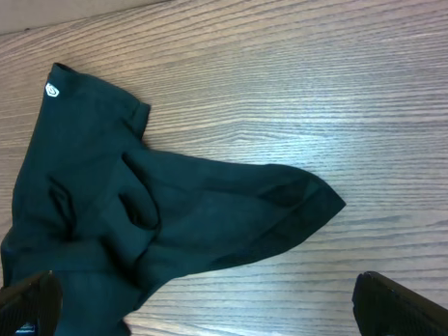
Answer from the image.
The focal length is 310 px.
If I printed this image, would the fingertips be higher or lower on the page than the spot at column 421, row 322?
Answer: Higher.
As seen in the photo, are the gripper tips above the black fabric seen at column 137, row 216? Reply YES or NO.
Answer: NO.
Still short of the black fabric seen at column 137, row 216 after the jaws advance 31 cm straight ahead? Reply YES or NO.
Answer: NO.
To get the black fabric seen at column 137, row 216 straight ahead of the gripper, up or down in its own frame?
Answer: Down.
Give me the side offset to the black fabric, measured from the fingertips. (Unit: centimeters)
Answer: 7.8 cm left.
